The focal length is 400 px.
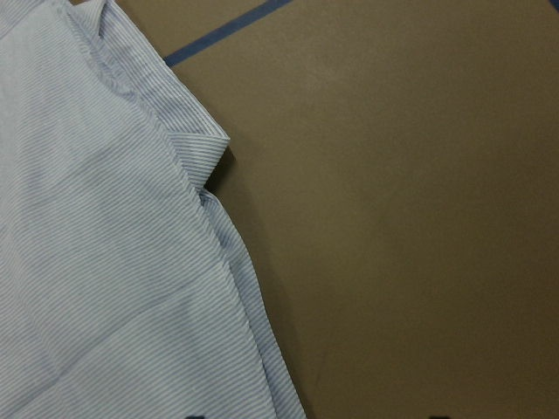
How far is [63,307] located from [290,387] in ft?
0.471

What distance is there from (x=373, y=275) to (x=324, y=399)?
7.3cm

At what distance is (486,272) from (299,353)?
113 mm

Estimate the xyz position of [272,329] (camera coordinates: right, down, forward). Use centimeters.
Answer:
(-0.4, 7.1, 23.5)

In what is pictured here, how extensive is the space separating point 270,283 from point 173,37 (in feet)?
0.619

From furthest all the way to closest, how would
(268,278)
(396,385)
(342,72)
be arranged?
1. (342,72)
2. (268,278)
3. (396,385)

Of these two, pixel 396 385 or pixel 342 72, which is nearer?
pixel 396 385

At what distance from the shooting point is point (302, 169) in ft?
0.831

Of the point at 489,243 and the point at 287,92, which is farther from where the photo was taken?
the point at 287,92

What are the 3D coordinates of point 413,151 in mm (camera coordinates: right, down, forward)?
(80, -34, 244)

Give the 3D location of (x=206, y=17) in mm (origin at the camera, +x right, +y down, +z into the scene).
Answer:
(-53, -137, 289)

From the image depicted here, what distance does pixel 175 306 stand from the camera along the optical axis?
231mm

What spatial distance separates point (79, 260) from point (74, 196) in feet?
0.141

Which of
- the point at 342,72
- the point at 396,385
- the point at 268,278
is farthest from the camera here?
the point at 342,72

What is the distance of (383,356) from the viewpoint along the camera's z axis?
22.2cm

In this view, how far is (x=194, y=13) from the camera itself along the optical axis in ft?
0.959

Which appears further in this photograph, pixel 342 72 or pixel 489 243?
pixel 342 72

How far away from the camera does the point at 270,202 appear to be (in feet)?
0.827

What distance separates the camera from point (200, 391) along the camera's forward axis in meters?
0.218

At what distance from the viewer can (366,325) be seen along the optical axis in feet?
0.744

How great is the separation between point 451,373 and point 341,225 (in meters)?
0.098

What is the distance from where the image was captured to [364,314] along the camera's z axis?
0.228 metres

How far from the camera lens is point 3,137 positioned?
0.942 ft
